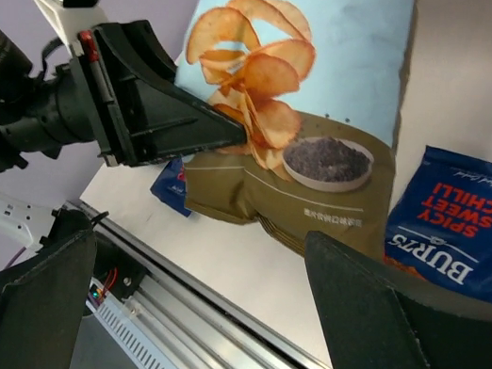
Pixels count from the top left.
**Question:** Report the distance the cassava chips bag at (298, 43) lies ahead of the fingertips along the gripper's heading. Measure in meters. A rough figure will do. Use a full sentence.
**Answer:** Only counting the approach direction, the cassava chips bag at (298, 43) is forward of the fingertip plane by 0.11 m.

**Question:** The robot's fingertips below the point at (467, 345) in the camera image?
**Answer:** No.

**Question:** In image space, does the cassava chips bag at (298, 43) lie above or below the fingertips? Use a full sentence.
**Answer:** The cassava chips bag at (298, 43) appears above the fingertips in the picture.

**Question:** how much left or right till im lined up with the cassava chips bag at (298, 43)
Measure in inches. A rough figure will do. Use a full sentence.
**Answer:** With respect to the gripper tips, the lateral displacement of the cassava chips bag at (298, 43) is 2 in right.

